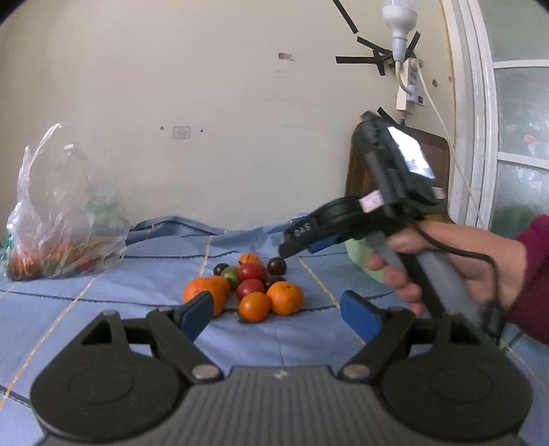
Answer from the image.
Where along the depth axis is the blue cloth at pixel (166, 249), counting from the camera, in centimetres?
39.6 cm

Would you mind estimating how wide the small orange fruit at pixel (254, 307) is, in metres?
0.028 m

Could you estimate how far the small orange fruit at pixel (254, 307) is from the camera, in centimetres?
22.8 cm

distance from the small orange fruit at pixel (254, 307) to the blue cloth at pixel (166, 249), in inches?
9.5 in

